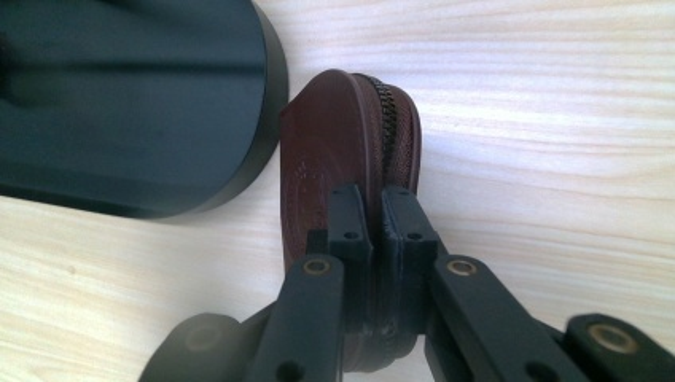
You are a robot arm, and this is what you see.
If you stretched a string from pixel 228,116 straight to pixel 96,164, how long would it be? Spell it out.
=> Ten centimetres.
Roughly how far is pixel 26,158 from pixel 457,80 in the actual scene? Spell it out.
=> Thirty centimetres.
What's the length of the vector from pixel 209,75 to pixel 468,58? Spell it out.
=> Fifteen centimetres.
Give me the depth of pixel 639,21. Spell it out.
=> Sixteen centimetres.
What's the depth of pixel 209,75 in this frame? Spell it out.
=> Twenty-one centimetres.
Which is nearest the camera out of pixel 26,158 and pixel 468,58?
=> Pixel 468,58.
